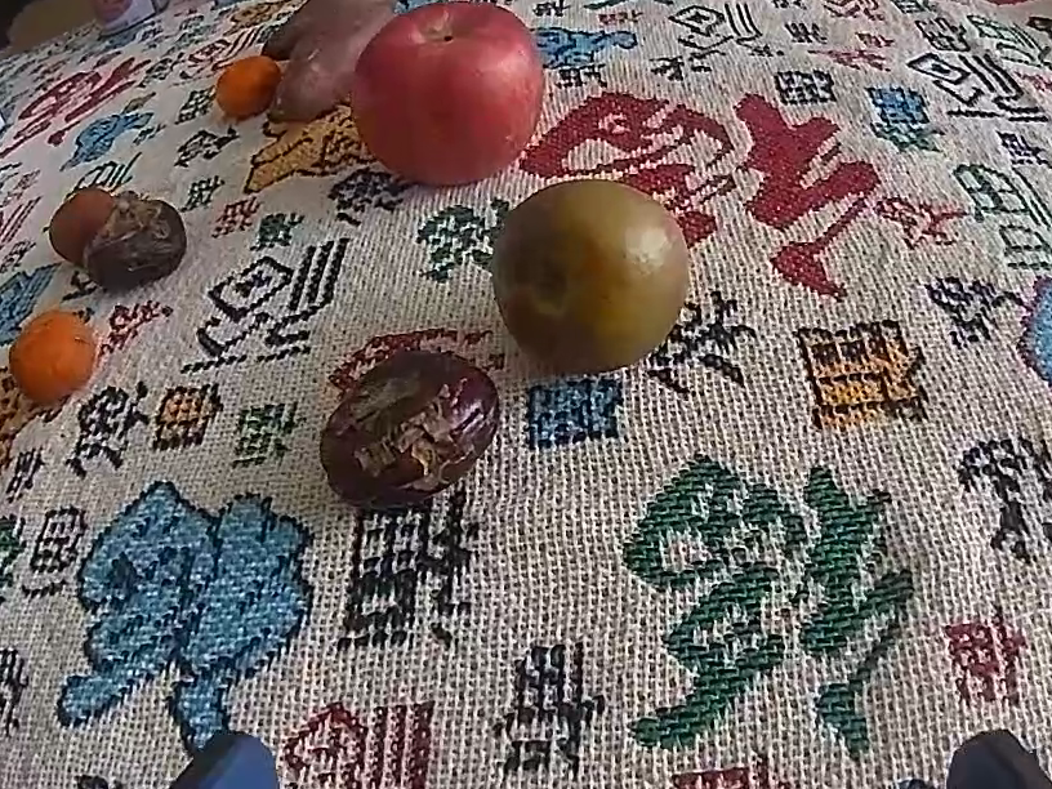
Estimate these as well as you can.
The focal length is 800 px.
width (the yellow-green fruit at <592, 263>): 5 cm
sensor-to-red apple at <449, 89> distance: 22 cm
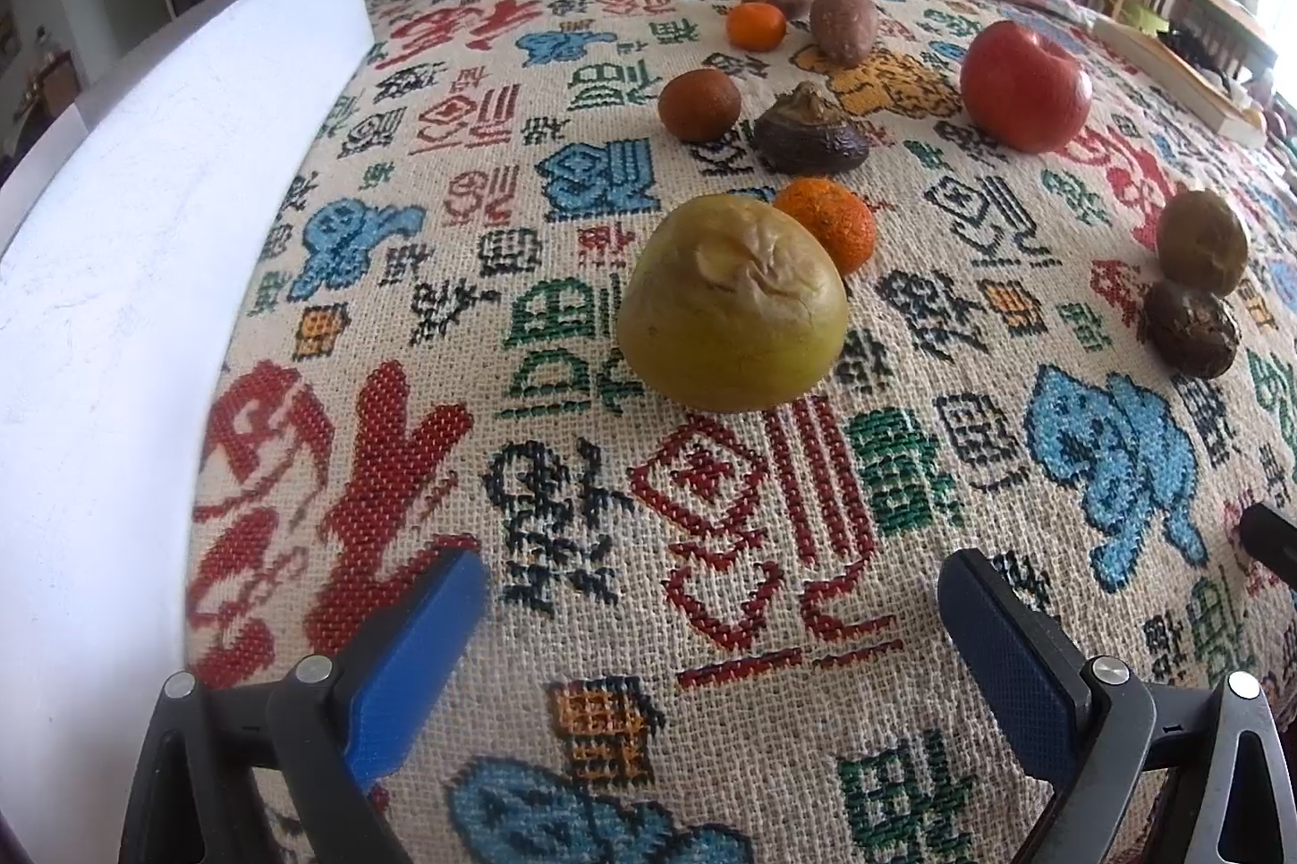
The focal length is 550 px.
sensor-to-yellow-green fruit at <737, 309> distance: 10 cm
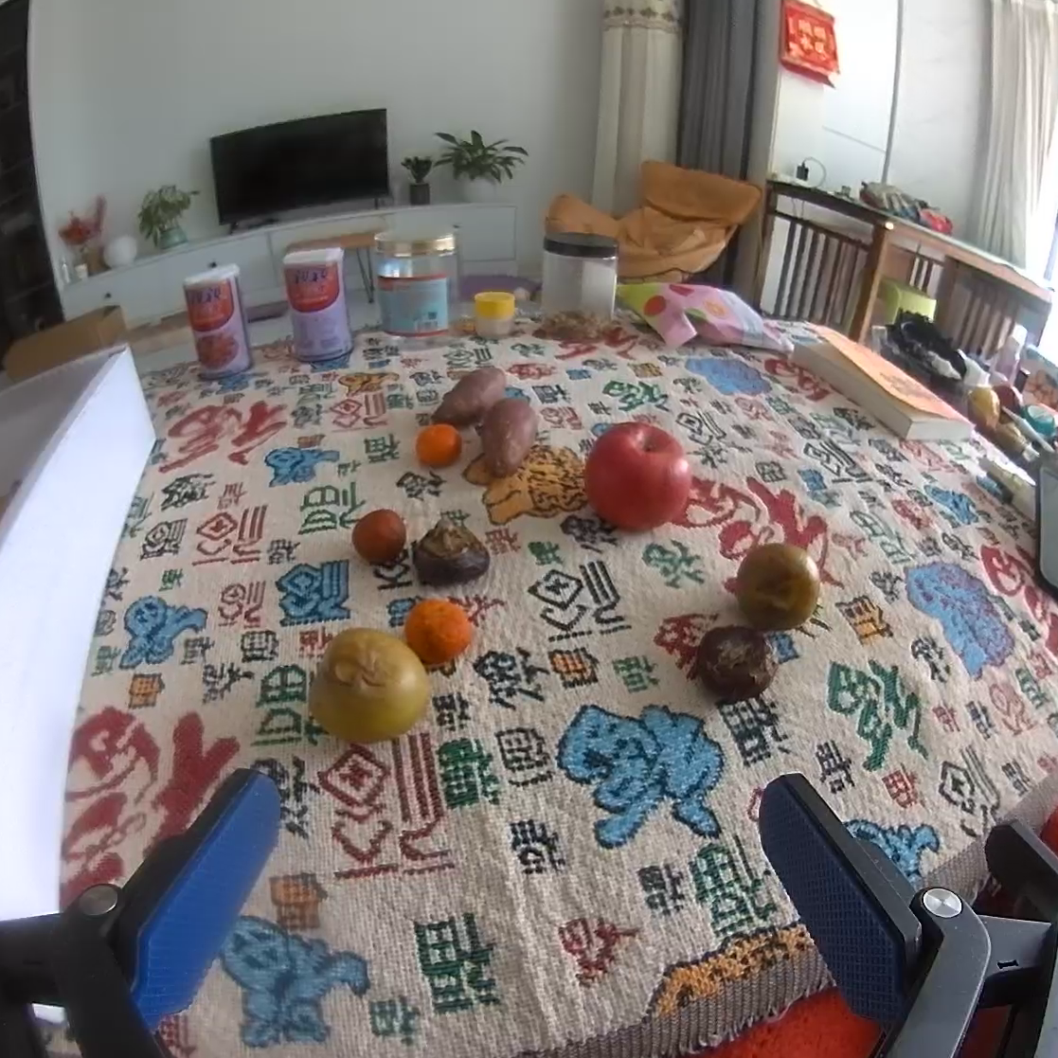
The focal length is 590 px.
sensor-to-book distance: 51 cm
